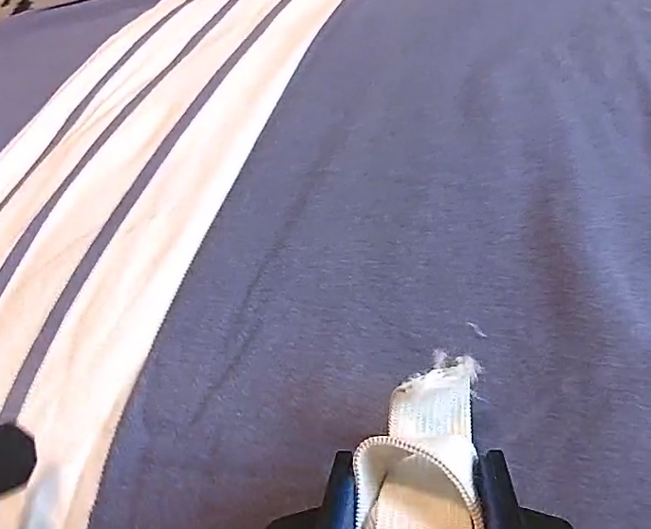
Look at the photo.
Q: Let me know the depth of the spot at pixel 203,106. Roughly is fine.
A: about 30cm
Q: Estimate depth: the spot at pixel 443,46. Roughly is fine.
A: about 30cm
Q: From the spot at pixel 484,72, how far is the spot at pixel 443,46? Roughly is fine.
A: about 4cm
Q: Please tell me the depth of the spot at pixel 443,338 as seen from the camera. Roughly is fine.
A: about 16cm
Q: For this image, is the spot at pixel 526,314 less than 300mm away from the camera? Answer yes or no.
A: yes
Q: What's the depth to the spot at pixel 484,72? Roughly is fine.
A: about 27cm
